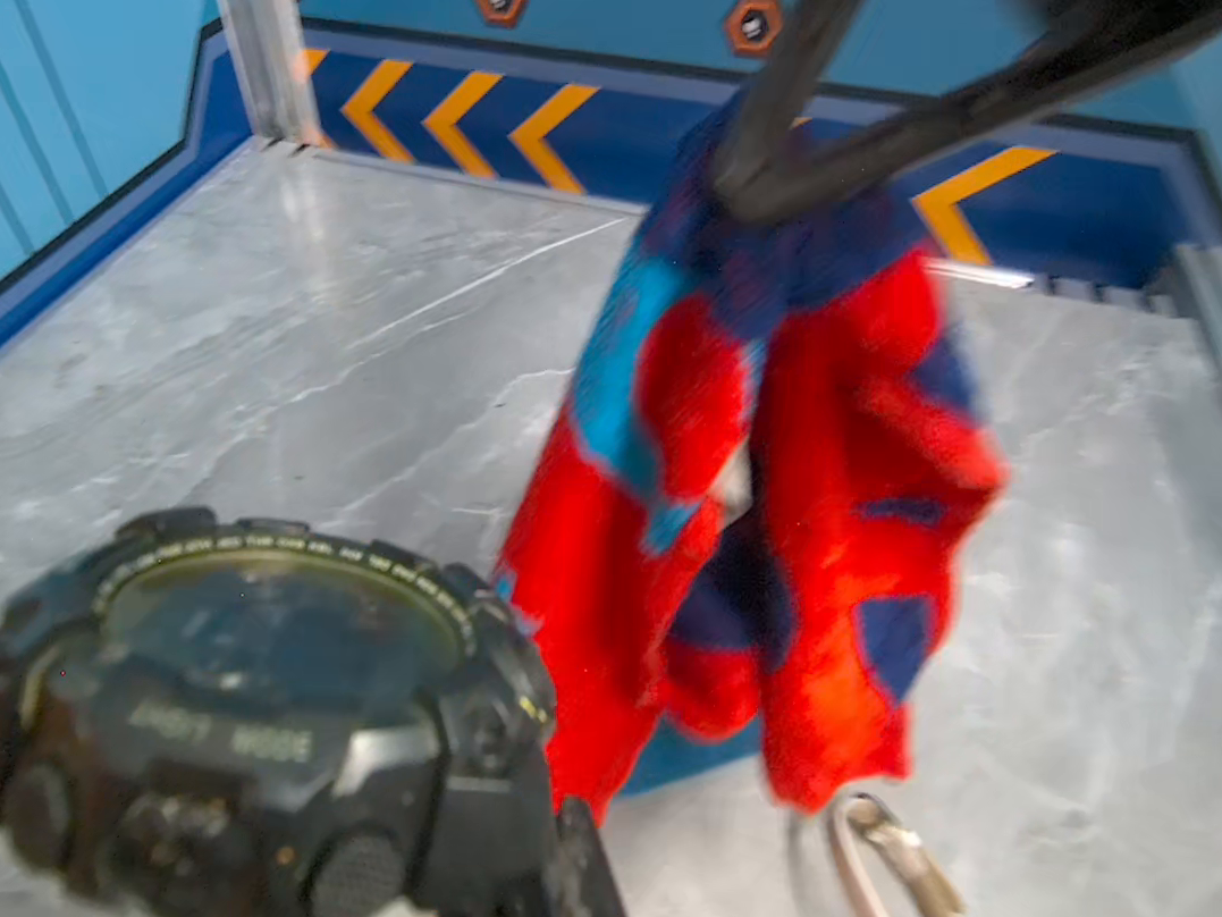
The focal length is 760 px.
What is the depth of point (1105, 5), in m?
0.130
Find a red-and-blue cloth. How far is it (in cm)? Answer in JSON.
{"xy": [774, 342], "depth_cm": 16.8}
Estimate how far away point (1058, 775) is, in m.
0.302
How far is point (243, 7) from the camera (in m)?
0.651
